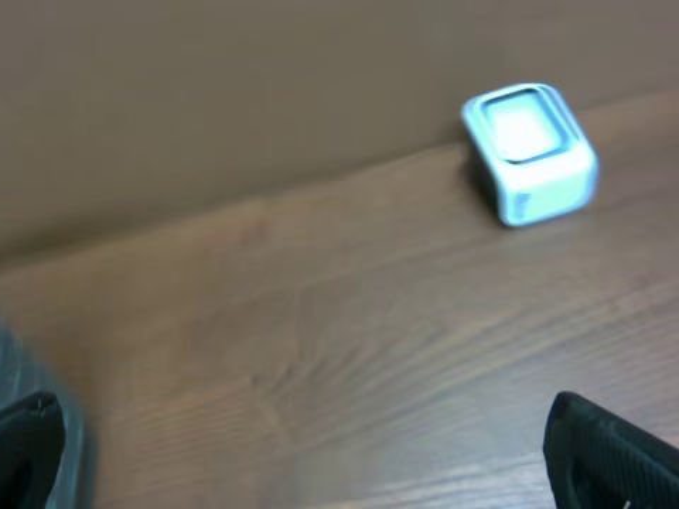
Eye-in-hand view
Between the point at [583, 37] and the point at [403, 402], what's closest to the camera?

The point at [403, 402].

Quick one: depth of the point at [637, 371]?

37.3 cm.

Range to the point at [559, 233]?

47.4 cm.

